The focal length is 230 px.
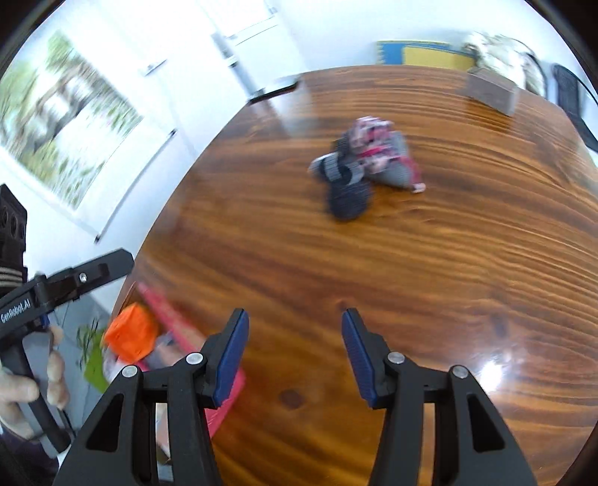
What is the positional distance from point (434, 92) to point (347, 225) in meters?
0.35

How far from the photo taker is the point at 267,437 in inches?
6.79

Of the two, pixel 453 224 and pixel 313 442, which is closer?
pixel 313 442

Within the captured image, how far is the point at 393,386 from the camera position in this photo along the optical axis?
64 mm

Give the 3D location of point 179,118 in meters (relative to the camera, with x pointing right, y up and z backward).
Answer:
(-0.615, 0.727, -0.954)

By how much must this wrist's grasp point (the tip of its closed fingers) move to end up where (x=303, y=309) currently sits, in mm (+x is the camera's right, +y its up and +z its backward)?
(7, -18, -93)

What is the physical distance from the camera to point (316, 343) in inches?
7.96

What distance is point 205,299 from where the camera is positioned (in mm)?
280

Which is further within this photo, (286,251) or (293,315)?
(286,251)

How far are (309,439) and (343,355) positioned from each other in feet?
0.29

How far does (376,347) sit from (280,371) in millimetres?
150

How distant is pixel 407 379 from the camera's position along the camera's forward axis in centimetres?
6.2

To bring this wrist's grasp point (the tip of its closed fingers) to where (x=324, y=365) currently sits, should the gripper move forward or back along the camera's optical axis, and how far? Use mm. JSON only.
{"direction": "forward", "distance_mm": 61}

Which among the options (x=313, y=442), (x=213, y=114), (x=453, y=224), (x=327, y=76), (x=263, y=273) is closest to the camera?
(x=313, y=442)

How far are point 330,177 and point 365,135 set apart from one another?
59 millimetres

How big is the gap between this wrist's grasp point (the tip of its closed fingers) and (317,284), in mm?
102

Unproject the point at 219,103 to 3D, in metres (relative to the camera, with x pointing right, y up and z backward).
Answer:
(-0.439, 0.885, -1.077)

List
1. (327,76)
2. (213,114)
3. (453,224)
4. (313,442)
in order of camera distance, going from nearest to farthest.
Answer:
(313,442) < (453,224) < (327,76) < (213,114)

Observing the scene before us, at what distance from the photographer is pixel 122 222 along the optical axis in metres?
0.93

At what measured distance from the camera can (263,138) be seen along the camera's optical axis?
40.6 centimetres

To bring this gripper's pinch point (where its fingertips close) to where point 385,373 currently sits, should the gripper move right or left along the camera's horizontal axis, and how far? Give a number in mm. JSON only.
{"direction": "right", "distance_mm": 32}

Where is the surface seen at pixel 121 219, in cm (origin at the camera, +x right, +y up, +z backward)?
(-89.5, 18.2, -92.6)

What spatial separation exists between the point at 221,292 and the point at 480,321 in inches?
11.26

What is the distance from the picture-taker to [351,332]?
9.7 cm

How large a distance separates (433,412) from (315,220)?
237 mm

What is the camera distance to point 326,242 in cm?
24.6

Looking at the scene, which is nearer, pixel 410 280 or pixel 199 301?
pixel 410 280
